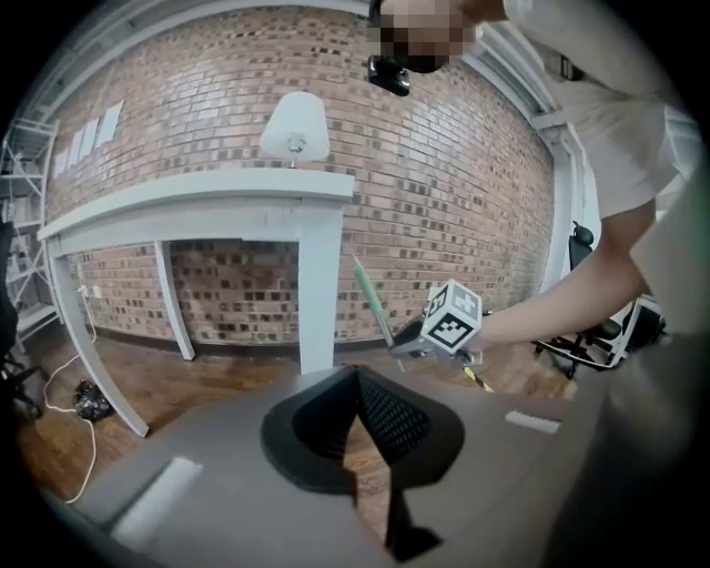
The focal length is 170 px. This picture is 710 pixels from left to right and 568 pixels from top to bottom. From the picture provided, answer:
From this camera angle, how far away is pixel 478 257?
102.3 cm

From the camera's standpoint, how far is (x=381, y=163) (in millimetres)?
693

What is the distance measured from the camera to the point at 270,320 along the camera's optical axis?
82.8 cm

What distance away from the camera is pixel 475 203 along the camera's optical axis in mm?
876

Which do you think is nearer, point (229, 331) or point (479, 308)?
point (479, 308)

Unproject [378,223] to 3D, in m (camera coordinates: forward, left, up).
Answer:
(0.790, -0.132, 0.294)

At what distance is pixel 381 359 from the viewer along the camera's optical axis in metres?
0.912

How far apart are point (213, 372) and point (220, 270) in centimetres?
52.5

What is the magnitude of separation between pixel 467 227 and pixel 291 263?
3.518 ft

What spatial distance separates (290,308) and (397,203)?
2.518 feet

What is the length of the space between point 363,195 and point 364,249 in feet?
0.838

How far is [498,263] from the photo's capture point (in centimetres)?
110.3

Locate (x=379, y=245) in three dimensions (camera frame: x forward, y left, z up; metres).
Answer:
(0.829, -0.142, 0.191)

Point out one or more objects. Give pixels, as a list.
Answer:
- broom handle [372, 298]

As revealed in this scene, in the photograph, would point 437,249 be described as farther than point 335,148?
Yes

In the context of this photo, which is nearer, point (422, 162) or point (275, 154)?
point (275, 154)

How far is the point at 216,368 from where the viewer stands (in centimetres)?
67.6

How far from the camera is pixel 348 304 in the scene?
901mm
